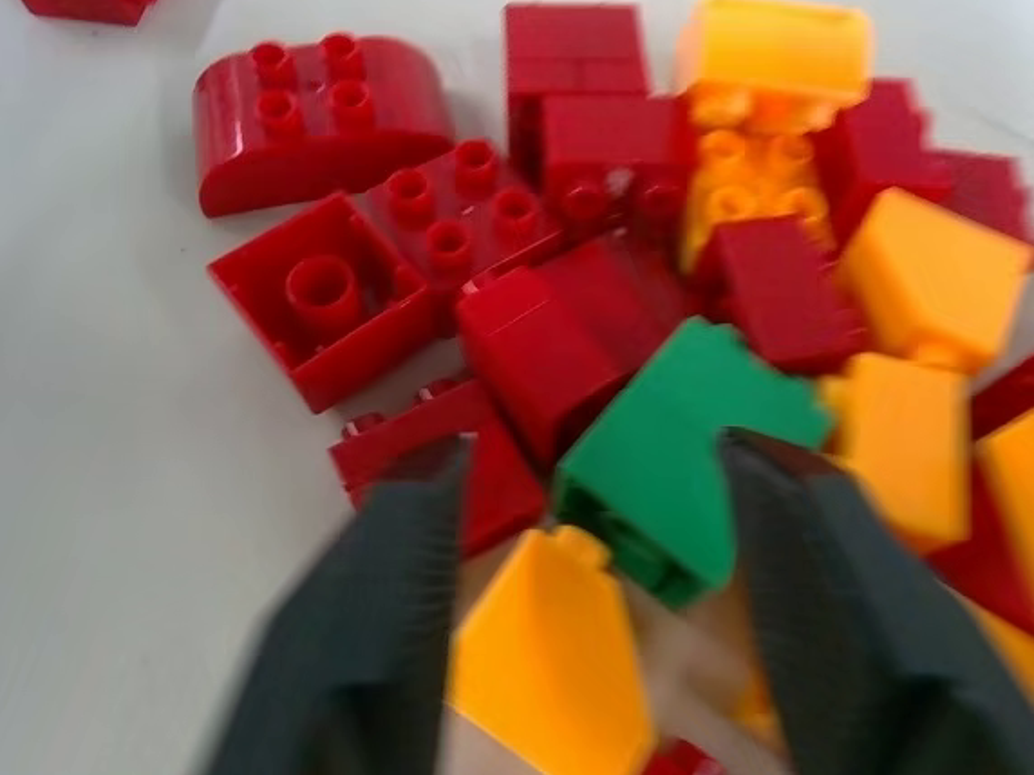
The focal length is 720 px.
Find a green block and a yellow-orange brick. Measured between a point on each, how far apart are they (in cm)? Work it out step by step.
Green block: at (676, 450), depth: about 11.7 cm
Yellow-orange brick: at (545, 665), depth: about 10.5 cm
Difference across the image: about 3.7 cm
Depth difference = 11.7 - 10.5 = 1.2 cm
Total distance = sqrt(difference across the image^2 + depth difference^2) = sqrt(3.7^2 + 1.2^2) = 3.9 cm
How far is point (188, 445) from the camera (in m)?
0.138
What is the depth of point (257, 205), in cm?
15.4
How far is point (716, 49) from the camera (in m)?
0.140
